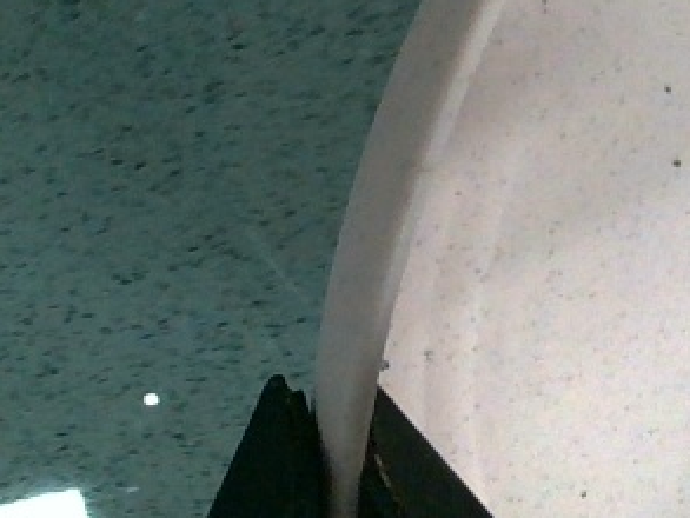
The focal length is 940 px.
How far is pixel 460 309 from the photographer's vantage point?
115 mm

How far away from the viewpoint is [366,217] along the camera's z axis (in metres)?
0.084

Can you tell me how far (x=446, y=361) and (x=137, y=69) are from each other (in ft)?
0.537

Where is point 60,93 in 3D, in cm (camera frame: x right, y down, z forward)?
(-7.8, -4.5, 24.8)

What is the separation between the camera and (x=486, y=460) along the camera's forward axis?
0.125 meters

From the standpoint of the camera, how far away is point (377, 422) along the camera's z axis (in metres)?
0.090

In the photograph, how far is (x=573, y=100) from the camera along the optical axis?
0.369ft

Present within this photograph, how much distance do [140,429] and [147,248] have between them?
0.054m

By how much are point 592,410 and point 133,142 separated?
0.162 meters

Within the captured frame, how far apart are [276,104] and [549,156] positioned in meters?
0.154

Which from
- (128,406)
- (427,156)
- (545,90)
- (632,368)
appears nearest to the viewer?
(427,156)

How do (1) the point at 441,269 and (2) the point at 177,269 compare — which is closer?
(1) the point at 441,269

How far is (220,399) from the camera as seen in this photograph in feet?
0.896

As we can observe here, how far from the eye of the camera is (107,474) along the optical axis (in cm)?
27.3

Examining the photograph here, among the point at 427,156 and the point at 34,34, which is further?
the point at 34,34

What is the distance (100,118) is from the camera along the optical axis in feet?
0.826

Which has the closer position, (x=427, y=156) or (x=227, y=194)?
(x=427, y=156)

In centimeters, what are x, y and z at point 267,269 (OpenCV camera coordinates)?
(-2.3, 0.3, 26.8)

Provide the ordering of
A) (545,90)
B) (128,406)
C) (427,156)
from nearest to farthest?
(427,156) < (545,90) < (128,406)

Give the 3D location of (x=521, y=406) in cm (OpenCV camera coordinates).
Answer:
(2.2, 1.9, 12.5)

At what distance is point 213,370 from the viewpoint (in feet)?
0.890

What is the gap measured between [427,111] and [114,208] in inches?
7.57

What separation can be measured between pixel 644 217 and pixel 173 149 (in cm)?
15.9
